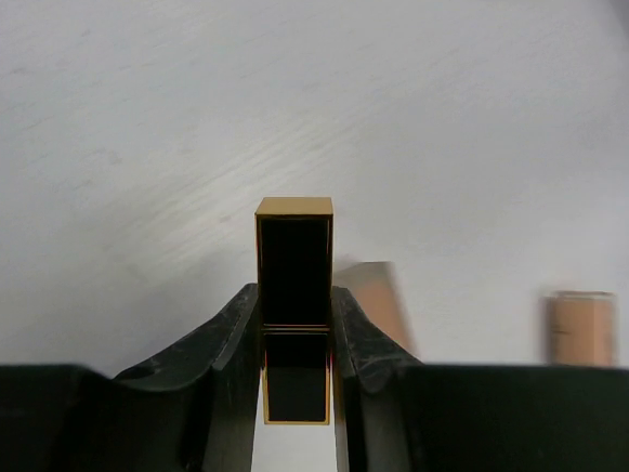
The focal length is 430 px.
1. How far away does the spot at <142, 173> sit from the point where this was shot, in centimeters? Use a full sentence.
The spot at <142, 173> has a depth from the camera of 23.3 cm.
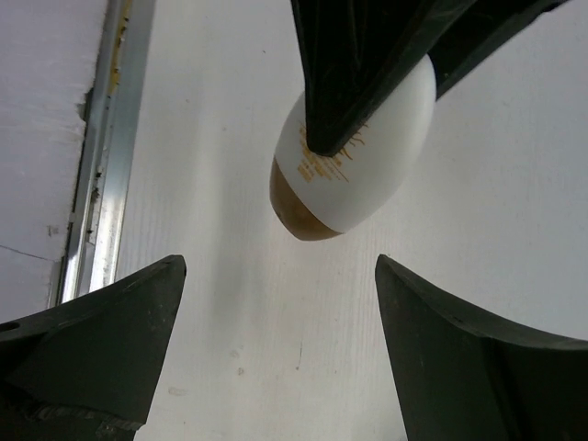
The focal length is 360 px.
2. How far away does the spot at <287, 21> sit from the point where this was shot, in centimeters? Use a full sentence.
The spot at <287, 21> has a depth from the camera of 32.5 cm.
